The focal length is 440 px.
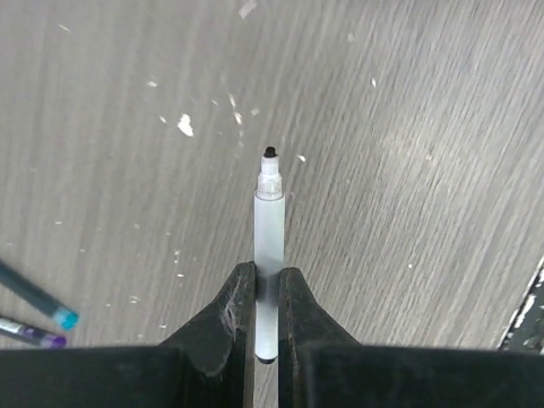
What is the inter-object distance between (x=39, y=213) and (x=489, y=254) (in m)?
0.247

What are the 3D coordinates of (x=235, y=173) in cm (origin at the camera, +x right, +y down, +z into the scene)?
(-1.9, -1.6, 23.2)

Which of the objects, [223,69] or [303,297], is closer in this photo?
[303,297]

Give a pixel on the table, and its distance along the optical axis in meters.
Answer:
(414,84), 0.210 meters

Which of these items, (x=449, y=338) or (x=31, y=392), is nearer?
(x=31, y=392)

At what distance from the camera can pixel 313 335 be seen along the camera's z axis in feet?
0.285

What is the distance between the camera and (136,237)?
0.813 feet

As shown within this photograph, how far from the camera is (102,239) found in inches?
9.90

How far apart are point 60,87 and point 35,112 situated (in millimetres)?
21

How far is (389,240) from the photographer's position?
225 mm

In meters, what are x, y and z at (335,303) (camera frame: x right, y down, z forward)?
(0.034, 0.053, 0.236)

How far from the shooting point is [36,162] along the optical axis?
249 millimetres

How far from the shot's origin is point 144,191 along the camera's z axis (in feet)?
0.794

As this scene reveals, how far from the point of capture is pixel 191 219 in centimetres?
24.0

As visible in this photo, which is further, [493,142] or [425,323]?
[425,323]

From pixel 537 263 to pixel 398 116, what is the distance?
0.325 feet

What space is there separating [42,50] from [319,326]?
0.734 feet

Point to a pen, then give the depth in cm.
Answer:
[267, 232], 12.9 cm

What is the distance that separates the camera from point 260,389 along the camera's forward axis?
25.2cm
